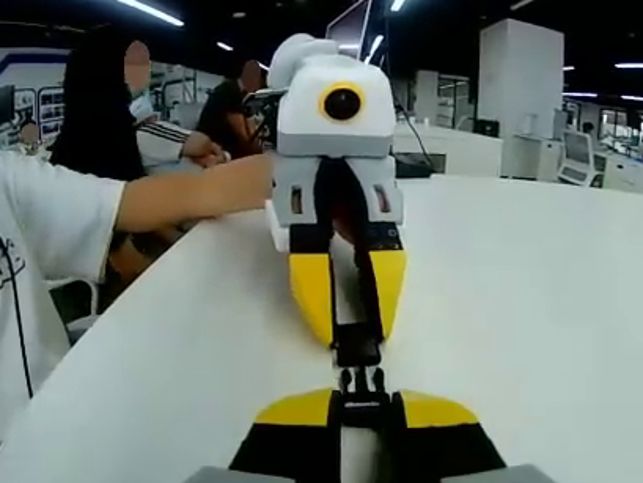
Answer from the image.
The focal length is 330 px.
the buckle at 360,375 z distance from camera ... 5.4 inches
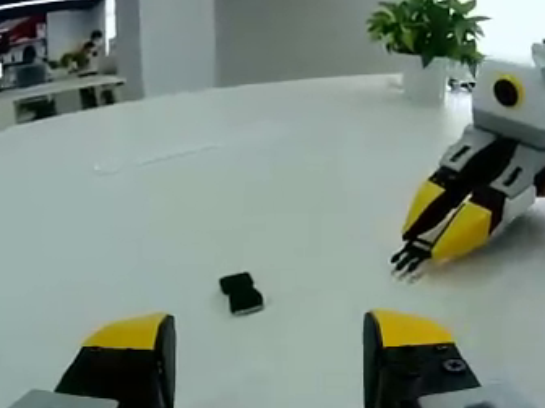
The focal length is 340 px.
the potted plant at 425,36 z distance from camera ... 31.1 inches
